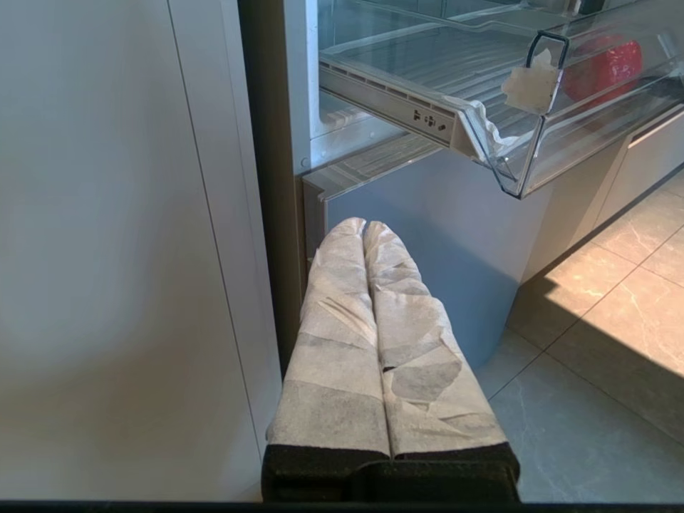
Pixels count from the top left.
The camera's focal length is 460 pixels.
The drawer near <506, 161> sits 433mm from the camera.
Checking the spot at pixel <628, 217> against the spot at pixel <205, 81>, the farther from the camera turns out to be the spot at pixel <628, 217>.
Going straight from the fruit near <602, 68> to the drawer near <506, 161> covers 105mm.
